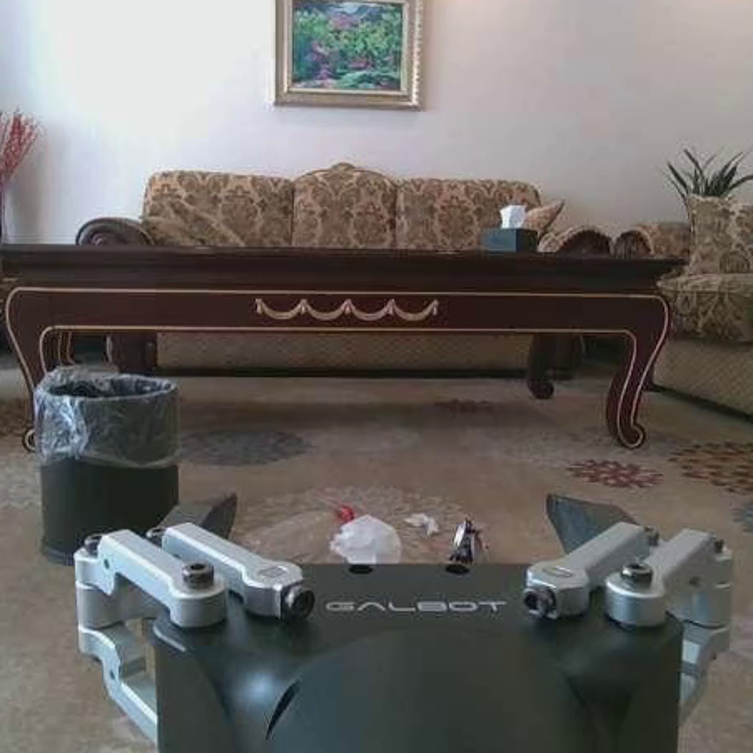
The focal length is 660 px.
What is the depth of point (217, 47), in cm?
347.7
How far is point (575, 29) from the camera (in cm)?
359.5
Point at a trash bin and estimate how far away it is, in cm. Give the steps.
Position in the image: (107, 444)
Edges: (40, 465), (177, 465)
Span in pixels = 177 - 40 = 137 px
True span ≈ 20.3 cm
Depth = focal length · true span / span in pixels = 660 · 20.3 / 137 = 97.8 cm
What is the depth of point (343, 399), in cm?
233.1
